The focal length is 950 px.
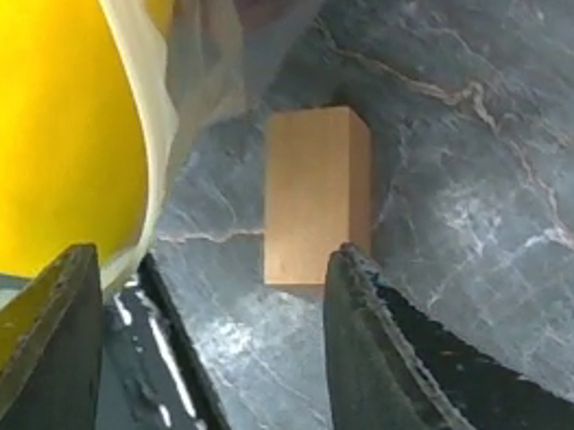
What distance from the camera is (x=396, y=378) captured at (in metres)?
0.093

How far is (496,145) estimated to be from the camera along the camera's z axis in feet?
0.898

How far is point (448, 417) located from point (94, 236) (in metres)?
0.084

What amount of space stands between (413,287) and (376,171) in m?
0.036

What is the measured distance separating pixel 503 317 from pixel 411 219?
37mm

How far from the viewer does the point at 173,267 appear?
29.7 cm

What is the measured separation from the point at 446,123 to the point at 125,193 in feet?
0.486

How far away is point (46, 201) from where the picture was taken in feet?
0.475

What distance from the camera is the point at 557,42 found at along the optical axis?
27.4cm

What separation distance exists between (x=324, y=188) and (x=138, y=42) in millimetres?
132

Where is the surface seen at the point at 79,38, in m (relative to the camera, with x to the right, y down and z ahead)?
(-0.031, -0.026, 0.138)

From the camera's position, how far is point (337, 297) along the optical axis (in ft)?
0.405

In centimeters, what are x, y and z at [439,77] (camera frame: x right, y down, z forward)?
(4.5, -4.1, 28.3)

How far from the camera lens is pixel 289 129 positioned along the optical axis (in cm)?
26.9

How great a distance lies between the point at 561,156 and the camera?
0.268 m

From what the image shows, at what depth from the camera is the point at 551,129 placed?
27.0 centimetres

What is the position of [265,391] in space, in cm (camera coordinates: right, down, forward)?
(-0.7, 5.1, 28.0)
